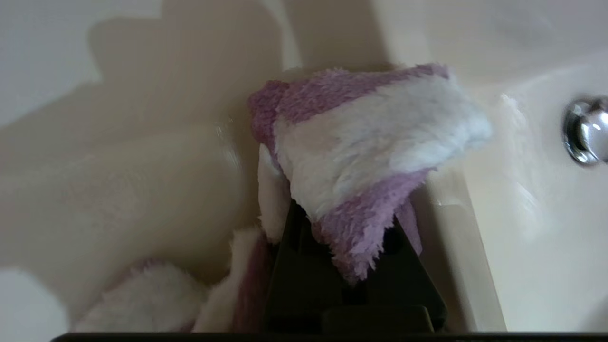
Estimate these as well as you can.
<question>depth from camera for point (x=548, y=148)
Measure in inches.</question>
<answer>I'd say 11.2 inches.</answer>
<question>whether point (x=25, y=140) is farther from the viewer than point (x=560, y=104)
Reply YES or NO.</question>
<answer>NO</answer>
<question>Tell me the distance between point (x=51, y=198) and point (x=548, y=148). Measure in inches.</question>
<answer>~14.6 inches</answer>
<question>how far apart point (x=247, y=163) and point (x=130, y=168)
Measure in inches.</question>
<answer>About 2.1 inches.</answer>
<question>How far from the camera would you say point (x=51, y=198) is in inches?</question>
<answer>Its depth is about 4.9 inches.</answer>
